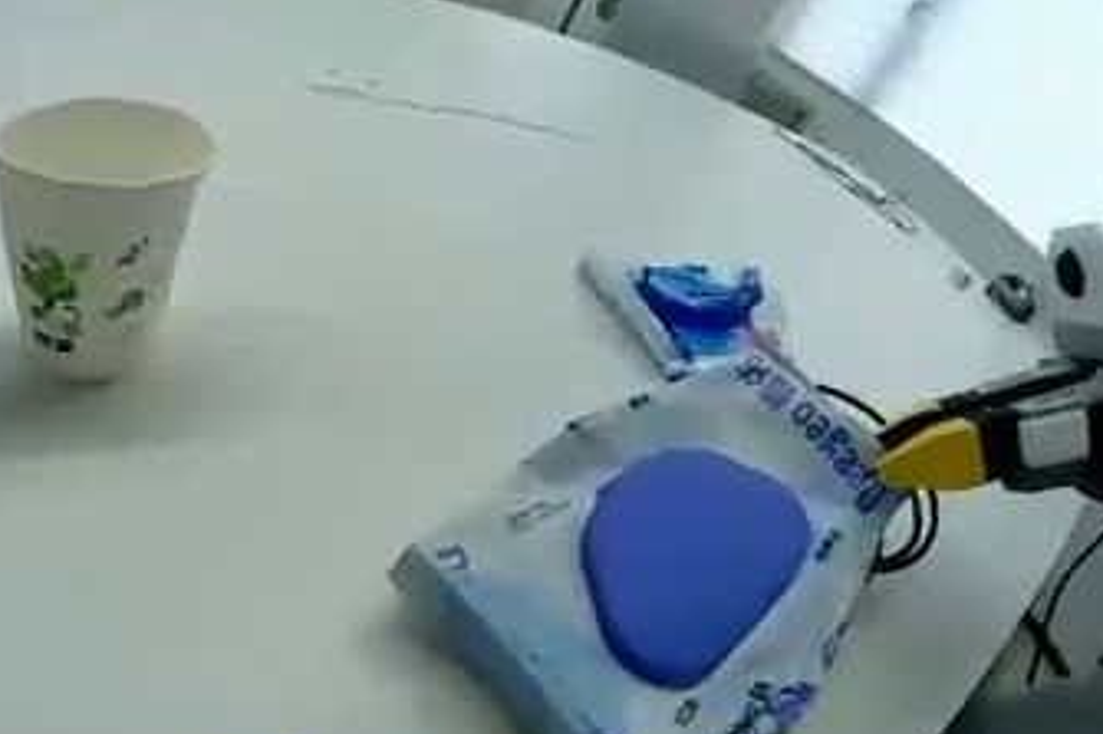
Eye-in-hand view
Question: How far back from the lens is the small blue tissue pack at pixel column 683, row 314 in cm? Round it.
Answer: 38 centimetres

